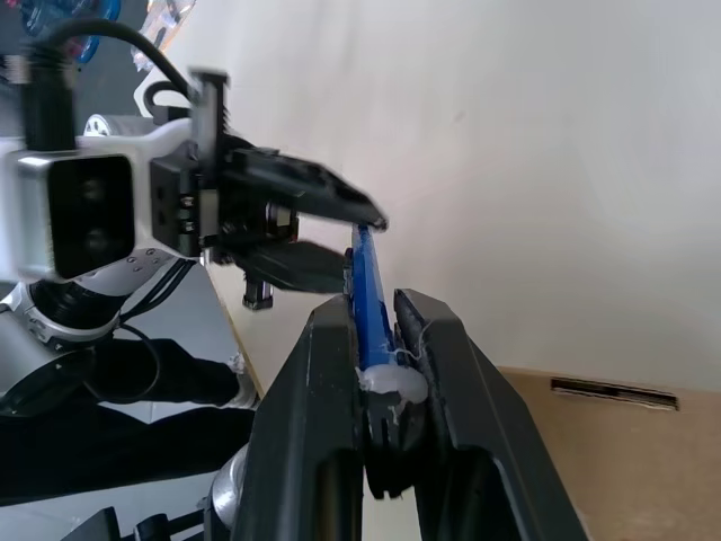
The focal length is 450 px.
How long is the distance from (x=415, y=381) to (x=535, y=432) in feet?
0.059

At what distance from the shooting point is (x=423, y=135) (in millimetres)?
269

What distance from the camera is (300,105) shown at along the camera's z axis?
34.9 cm

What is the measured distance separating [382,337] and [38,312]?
0.994ft

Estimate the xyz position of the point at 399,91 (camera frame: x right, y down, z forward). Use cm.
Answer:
(3.0, -11.6, 28.9)

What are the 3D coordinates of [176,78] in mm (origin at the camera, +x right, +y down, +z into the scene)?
(-81, -88, 203)

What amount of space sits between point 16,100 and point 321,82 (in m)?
0.231

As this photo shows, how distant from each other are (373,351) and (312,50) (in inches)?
13.42

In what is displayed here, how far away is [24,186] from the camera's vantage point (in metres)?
0.136

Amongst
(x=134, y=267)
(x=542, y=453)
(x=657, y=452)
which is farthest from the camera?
(x=134, y=267)

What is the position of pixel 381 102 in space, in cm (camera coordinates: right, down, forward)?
(1.9, -11.2, 29.7)

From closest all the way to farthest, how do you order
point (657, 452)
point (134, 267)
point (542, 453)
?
point (542, 453), point (657, 452), point (134, 267)

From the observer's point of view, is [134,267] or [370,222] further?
[134,267]

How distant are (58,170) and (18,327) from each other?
0.222 metres

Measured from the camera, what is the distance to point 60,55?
0.145 metres

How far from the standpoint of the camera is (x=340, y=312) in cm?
8.2

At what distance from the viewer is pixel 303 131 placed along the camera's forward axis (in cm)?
33.9

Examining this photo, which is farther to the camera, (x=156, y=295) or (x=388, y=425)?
(x=156, y=295)

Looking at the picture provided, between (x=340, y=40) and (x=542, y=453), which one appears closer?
(x=542, y=453)

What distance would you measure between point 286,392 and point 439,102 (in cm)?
24.3

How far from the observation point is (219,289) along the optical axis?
0.344 metres

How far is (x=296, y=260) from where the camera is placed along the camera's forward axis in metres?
0.171

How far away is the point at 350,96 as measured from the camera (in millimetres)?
316
